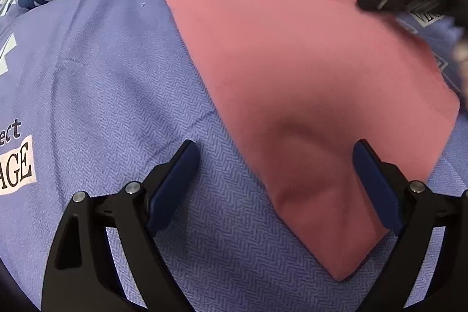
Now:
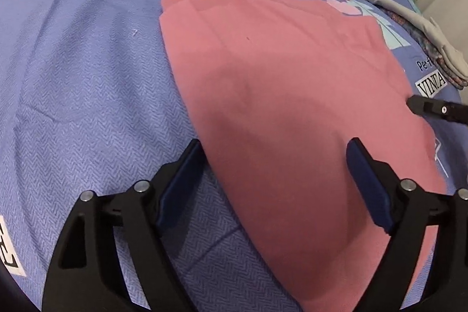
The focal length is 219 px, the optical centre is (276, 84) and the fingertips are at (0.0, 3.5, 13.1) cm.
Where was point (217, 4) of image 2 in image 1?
out of view
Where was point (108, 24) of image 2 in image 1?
[123, 4]
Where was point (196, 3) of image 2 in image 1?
out of view
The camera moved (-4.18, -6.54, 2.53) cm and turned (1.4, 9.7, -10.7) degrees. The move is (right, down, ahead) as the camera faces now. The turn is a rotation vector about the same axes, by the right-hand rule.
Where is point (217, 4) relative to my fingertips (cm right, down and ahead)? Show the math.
In image 1: out of view, so can't triangulate
Depth by eye: about 18.5 cm
Right of the camera: about -5.4 cm
Down from the camera: about -7.3 cm
Offset = (right, down, depth) - fingertips = (-5.4, -7.3, 18.5) - (0.0, 3.5, 13.1) = (-5.4, -10.8, 5.4) cm
Between the fingers? no
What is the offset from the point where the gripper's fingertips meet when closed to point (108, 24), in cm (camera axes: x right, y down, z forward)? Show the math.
In image 1: (123, 4)
Lens distortion: too large to triangulate
Depth by eye: about 12.5 cm
Right of the camera: about -12.9 cm
Down from the camera: about -4.6 cm
Offset = (right, down, depth) - fingertips = (-12.9, -4.6, 12.5) - (0.0, 3.5, 13.1) = (-12.9, -8.1, -0.6) cm
Between the fingers? no
